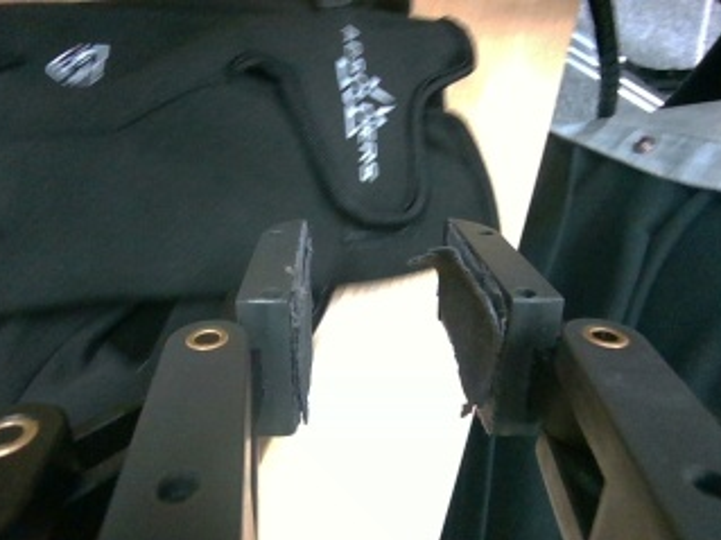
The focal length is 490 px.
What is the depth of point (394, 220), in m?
0.161
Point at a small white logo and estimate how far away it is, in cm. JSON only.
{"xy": [75, 68], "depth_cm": 15.5}
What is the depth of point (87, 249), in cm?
14.1
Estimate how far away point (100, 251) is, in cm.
14.2
